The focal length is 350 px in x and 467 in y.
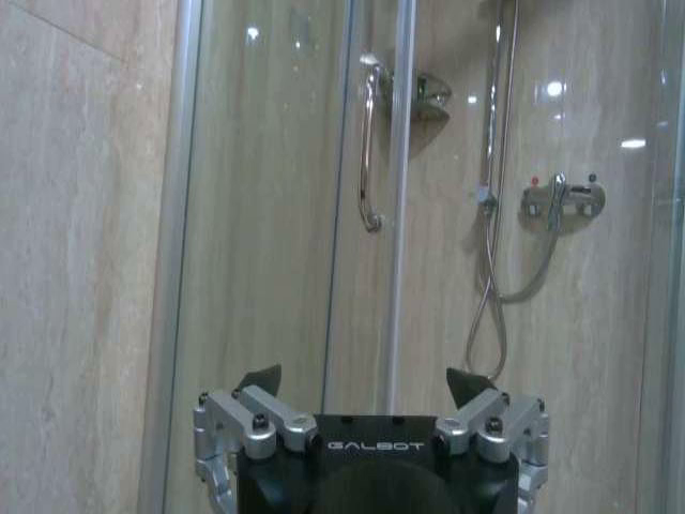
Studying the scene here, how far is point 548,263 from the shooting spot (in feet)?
3.456

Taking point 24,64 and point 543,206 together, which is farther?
point 543,206

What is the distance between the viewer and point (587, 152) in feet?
3.388

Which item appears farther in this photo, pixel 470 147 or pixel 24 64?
pixel 470 147

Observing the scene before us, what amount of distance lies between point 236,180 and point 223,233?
9.7 cm

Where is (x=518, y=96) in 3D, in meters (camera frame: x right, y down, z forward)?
(0.564, -0.406, 1.144)

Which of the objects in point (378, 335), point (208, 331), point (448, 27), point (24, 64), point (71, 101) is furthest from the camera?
point (448, 27)

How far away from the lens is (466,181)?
1.205 metres

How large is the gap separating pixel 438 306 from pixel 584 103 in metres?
0.645

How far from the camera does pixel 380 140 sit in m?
0.459

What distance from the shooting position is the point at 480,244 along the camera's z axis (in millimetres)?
1159

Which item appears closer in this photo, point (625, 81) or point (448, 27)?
point (625, 81)

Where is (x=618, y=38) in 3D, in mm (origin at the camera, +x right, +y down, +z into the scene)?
(793, -490, 1016)

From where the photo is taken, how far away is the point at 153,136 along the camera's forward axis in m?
0.639

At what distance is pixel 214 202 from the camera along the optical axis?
2.412ft

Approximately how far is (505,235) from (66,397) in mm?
1141

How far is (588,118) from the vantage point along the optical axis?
1.039m

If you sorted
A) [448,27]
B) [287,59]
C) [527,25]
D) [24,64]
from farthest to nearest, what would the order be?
[448,27]
[527,25]
[287,59]
[24,64]

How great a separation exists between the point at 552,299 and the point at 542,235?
0.150 m

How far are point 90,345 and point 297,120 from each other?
1.841 feet

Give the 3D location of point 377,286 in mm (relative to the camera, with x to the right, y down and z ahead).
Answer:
(38, 25, 450)

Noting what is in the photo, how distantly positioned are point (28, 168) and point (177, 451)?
0.433 metres

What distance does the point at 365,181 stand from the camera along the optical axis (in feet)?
1.439
